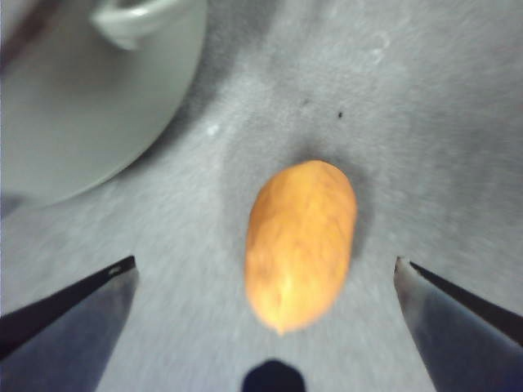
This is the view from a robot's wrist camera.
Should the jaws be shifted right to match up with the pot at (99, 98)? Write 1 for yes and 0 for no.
0
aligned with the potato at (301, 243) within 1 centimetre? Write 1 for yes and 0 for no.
0
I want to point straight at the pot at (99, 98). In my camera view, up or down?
Up.
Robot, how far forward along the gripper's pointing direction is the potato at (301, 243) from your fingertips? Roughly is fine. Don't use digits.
Four centimetres.
